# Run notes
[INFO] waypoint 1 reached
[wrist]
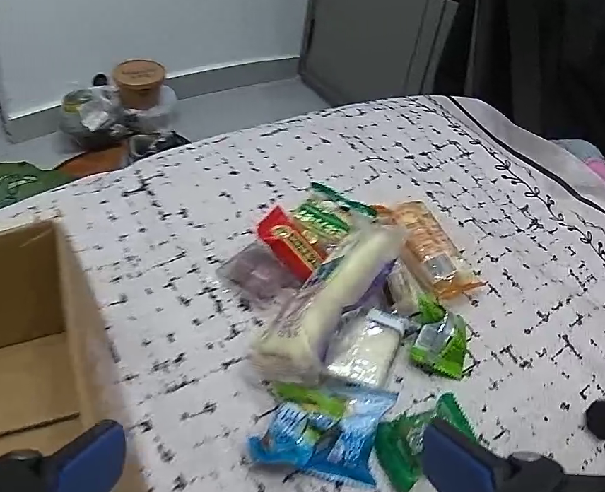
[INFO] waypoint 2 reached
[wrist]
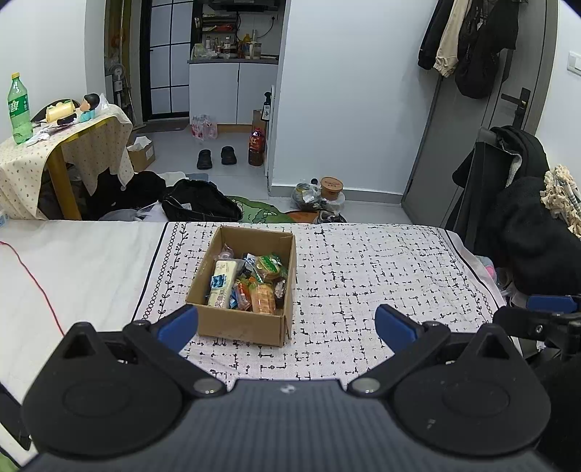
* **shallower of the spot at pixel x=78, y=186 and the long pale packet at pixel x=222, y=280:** The long pale packet at pixel x=222, y=280
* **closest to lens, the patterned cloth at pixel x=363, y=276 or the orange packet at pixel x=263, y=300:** The orange packet
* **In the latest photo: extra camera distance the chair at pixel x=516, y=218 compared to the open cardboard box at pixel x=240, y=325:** 10.8 cm
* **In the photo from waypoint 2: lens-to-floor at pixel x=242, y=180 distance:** 180.2 cm
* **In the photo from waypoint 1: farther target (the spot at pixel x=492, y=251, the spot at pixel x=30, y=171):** The spot at pixel x=30, y=171
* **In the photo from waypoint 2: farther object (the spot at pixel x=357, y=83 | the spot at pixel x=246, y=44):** The spot at pixel x=246, y=44
